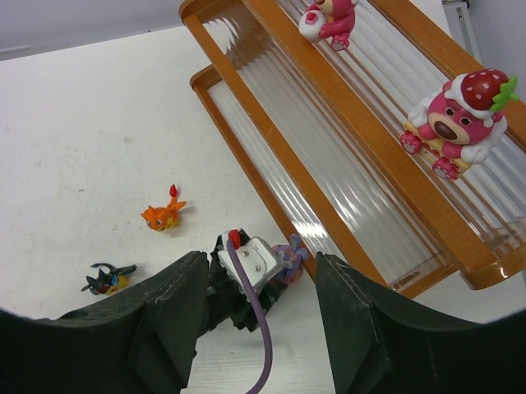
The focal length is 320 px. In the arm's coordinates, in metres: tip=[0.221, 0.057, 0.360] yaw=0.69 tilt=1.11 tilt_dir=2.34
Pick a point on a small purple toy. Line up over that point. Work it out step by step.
Small purple toy: pixel (291, 254)
Spot straight below the gripper: (296, 260)
Offset right in the picture ≈ -0.008 m
Offset up in the picture ≈ 0.009 m
Picture right, in the arm's axes = (cos(yaw), sin(yaw)) = (cos(0.69), sin(0.69)) = (0.771, 0.637)
Picture up, in the arm's axes = (-sin(yaw), cos(yaw)) = (-0.637, 0.771)
Move = offset right × picture right + offset up × picture up = -0.008 × (0.771, 0.637) + 0.009 × (-0.637, 0.771) = (-0.012, 0.002) m
New position = tip + move = (0.221, 0.057) + (-0.012, 0.002) = (0.209, 0.059) m
Distance to move = √((-0.012)² + 0.002²) = 0.012 m
Lined up before the move (within 0.02 m)? 0.012 < 0.02, so yes
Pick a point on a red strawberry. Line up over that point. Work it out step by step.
Red strawberry: pixel (481, 85)
Spot straight below the gripper: (296, 260)
Offset right in the picture ≈ 0.111 m
Offset up in the picture ≈ 0.073 m
Picture right, in the arm's axes = (cos(yaw), sin(yaw)) = (cos(0.69), sin(0.69)) = (0.771, 0.637)
Picture up, in the arm's axes = (-sin(yaw), cos(yaw)) = (-0.637, 0.771)
Move = offset right × picture right + offset up × picture up = 0.111 × (0.771, 0.637) + 0.073 × (-0.637, 0.771) = (0.039, 0.127) m
New position = tip + move = (0.221, 0.057) + (0.039, 0.127) = (0.260, 0.184) m
Distance to move = √(0.039² + 0.127²) = 0.133 m
Lined up before the move (within 0.02 m)? 0.133 ≥ 0.02, so no
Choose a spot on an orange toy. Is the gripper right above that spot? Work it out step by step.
Orange toy: pixel (159, 219)
Spot straight below the gripper: (296, 260)
Offset right in the picture ≈ -0.209 m
Offset up in the picture ≈ 0.062 m
Picture right, in the arm's axes = (cos(yaw), sin(yaw)) = (cos(0.69), sin(0.69)) = (0.771, 0.637)
Picture up, in the arm's axes = (-sin(yaw), cos(yaw)) = (-0.637, 0.771)
Move = offset right × picture right + offset up × picture up = -0.209 × (0.771, 0.637) + 0.062 × (-0.637, 0.771) = (-0.201, -0.085) m
New position = tip + move = (0.221, 0.057) + (-0.201, -0.085) = (0.020, -0.028) m
Distance to move = √((-0.201)² + (-0.085)²) = 0.218 m
Lined up (within 0.02 m)? 0.218 ≥ 0.02, so no
